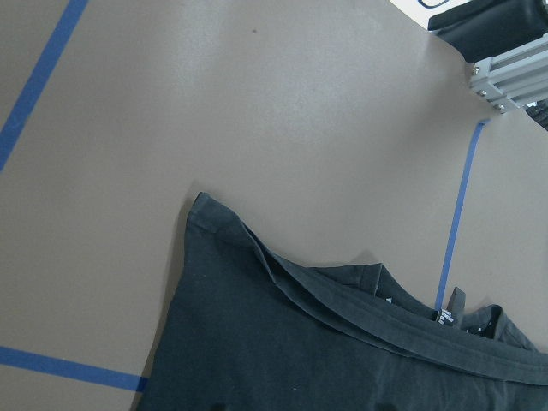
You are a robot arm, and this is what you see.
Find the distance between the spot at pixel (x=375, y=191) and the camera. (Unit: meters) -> 0.38
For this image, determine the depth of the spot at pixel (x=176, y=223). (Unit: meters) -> 0.29
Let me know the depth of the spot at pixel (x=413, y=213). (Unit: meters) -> 0.40
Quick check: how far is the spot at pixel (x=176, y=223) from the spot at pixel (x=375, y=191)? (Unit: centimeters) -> 19
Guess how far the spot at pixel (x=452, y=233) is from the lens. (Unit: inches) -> 17
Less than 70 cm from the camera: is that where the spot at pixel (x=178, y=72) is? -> yep
